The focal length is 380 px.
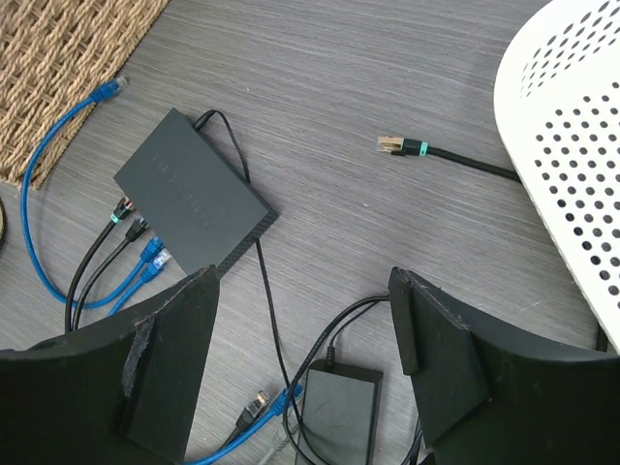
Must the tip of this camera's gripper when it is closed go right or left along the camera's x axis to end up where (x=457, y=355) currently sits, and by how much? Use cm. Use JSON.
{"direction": "right", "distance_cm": 3.7}

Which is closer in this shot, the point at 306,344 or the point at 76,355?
the point at 76,355

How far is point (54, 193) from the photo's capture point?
0.45 metres

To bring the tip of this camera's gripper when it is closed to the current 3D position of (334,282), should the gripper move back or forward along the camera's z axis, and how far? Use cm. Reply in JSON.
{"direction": "forward", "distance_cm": 19.0}

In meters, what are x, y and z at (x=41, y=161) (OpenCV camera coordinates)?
(-0.317, -0.083, 0.440)

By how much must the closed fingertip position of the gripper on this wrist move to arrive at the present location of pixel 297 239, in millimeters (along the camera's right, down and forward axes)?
(-10, -11, 205)

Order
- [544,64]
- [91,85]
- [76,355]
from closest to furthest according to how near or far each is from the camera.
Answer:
[76,355] → [544,64] → [91,85]

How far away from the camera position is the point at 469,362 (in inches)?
3.17

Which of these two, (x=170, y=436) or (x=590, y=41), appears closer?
(x=170, y=436)

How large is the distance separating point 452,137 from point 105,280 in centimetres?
38.4

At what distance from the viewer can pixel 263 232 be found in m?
0.36

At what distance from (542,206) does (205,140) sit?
0.962 ft

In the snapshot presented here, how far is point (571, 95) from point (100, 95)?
1.540 feet

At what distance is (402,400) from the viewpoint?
31.1 cm

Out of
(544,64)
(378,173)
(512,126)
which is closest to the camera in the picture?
(512,126)

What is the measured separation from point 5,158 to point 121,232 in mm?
151

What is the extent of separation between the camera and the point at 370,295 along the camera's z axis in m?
0.33

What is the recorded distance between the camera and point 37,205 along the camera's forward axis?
457 mm

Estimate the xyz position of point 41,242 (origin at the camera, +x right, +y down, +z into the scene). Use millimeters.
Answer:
(-323, 13, 448)

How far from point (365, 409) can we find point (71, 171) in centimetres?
42.0

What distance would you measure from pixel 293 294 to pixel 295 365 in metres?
0.06

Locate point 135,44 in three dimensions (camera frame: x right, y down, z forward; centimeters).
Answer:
(-20.5, -21.9, 43.7)

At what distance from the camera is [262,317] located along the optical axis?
1.167 ft

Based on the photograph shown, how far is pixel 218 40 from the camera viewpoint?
1.341 ft

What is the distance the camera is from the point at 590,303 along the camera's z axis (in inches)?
8.06

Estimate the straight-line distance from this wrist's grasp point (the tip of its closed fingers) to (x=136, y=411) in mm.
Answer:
79

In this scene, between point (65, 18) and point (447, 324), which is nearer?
point (447, 324)
